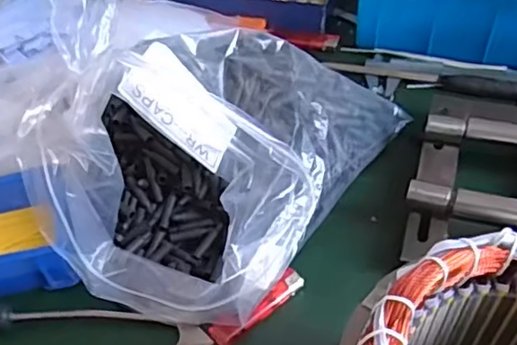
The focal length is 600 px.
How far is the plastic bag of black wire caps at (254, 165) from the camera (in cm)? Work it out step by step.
Endpoints: (299, 49), (92, 295)
Physical size ≈ 26.1 cm
Size in pixels = √((299 - 92)² + (295 - 49)²) = 322 px
Depth = focal length · physical size / size in pixels = 600 · 26.1 / 322 = 48.6 cm
